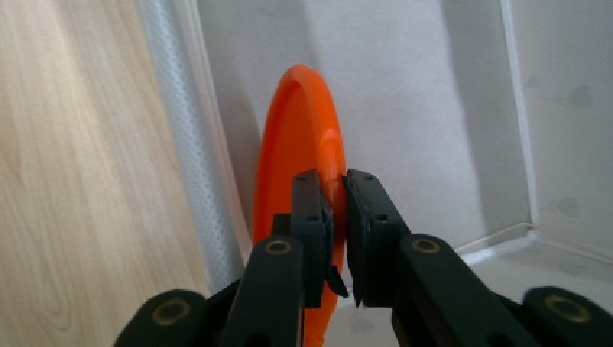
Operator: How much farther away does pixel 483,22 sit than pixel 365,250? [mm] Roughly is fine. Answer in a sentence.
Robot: Pixel 483,22 is farther from the camera than pixel 365,250 by 199 mm.
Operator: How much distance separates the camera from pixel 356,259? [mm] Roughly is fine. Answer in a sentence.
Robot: The distance from the camera to pixel 356,259 comes out to 87 mm.
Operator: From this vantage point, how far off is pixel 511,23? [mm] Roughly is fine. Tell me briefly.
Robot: The range from the camera to pixel 511,23 is 281 mm.
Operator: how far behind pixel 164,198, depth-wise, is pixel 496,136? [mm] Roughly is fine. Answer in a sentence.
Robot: The front-to-back separation from pixel 164,198 back to pixel 496,136 is 48 mm.
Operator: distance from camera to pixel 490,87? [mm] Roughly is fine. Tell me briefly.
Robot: The depth of pixel 490,87 is 285 mm.
